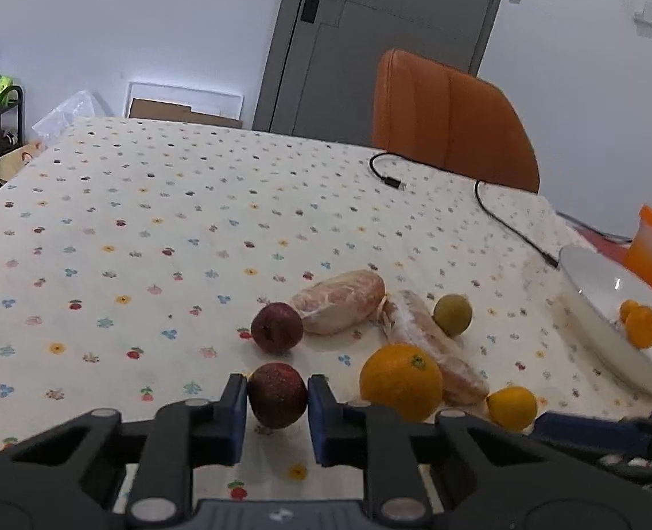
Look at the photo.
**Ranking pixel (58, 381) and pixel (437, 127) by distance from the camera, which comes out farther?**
pixel (437, 127)

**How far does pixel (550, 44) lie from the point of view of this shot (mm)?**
1249

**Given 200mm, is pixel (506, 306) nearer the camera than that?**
No

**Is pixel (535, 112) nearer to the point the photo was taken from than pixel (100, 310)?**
No

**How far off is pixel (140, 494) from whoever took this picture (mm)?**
59

